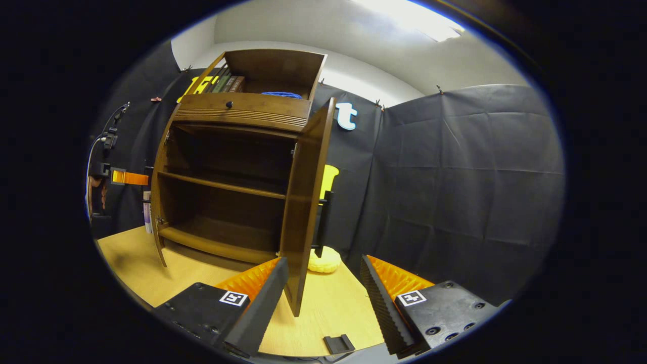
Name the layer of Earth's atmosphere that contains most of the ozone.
Most of the ozone is found in the stratosphere.

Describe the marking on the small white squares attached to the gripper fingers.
Black-and-white square fiducial-style pattern

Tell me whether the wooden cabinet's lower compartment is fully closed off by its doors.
No, the doors are open and the shelves inside are visible.

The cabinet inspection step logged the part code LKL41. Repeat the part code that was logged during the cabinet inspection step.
The logged part code was LKL41.

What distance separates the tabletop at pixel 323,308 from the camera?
Around 389 mm.

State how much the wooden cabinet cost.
Can't tell from the photo

